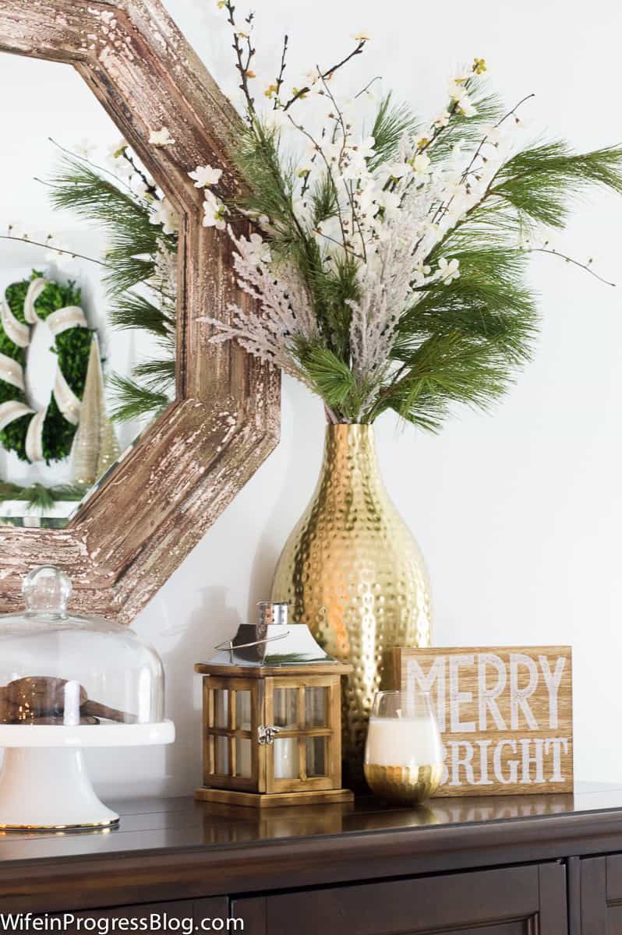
The real-world length of the white candle at <402, 742> comes to approximately 8 centimeters.
Side to side, the width of the wooden lantern at <271, 721> is about 15 centimeters.
The 3D distance between the gold votive candle holder at <403, 748> and the white letter on sign at <522, 692> comes to 20 centimeters.
Measured across, the gold hammered vase at <354, 576> comes to 18 centimeters.
To fit around the gold votive candle holder at <403, 748>, the fingers should spread 8 centimeters.
